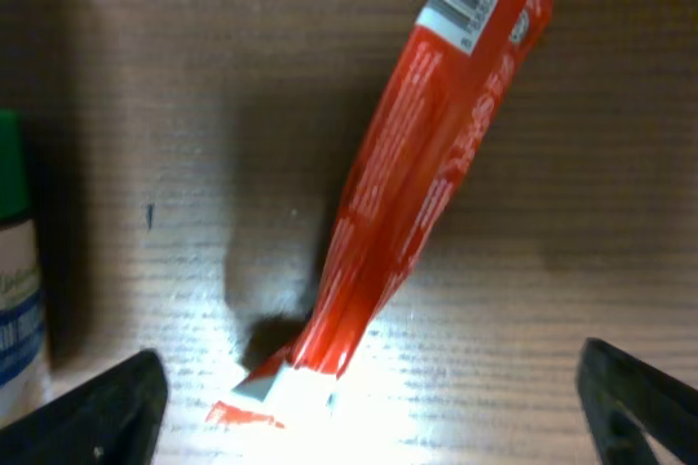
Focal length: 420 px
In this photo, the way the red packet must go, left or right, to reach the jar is left.
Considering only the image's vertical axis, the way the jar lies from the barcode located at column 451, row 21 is down.
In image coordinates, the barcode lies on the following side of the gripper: right.
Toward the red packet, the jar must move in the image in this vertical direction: up.
